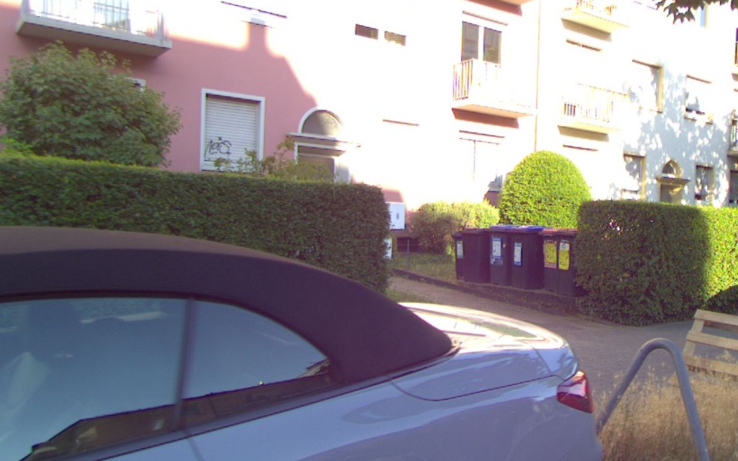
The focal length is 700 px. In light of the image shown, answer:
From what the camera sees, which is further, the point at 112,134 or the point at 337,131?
the point at 337,131

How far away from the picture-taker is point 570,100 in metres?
20.5

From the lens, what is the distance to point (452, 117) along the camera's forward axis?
17646 millimetres

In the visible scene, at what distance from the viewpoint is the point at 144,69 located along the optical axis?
13717 mm

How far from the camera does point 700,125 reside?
2356 centimetres

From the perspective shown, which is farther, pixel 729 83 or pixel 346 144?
pixel 729 83

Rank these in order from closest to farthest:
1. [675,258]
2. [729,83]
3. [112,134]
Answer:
[675,258] → [112,134] → [729,83]

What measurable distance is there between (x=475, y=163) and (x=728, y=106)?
12.3m

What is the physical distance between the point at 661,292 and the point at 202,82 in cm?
941

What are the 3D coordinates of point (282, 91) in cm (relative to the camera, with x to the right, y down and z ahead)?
(-175, -282, 1518)

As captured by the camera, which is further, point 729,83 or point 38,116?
point 729,83

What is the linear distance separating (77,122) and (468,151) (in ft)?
34.1

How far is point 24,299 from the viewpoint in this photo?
172cm

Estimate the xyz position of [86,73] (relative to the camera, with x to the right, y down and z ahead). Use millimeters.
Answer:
(-3968, -2159, 10609)

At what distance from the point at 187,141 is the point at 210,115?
762mm

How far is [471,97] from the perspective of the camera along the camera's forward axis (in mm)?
16962

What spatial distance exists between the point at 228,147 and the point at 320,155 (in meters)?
2.23

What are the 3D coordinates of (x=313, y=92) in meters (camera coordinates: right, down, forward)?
(-1.14, -2.89, 15.54)

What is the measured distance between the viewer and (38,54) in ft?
35.2

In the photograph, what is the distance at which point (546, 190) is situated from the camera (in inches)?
640

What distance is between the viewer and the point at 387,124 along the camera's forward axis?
55.1 feet

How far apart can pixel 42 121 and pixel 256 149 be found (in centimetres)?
531

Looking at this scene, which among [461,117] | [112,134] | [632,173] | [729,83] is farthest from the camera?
[729,83]
